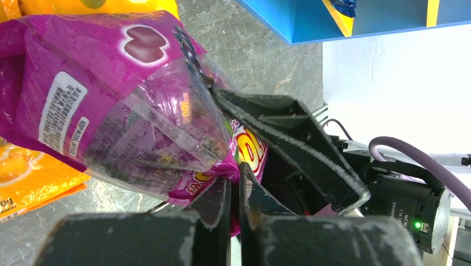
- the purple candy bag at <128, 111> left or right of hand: Left.
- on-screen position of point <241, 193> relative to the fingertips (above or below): Below.
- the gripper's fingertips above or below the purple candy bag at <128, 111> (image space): Below.
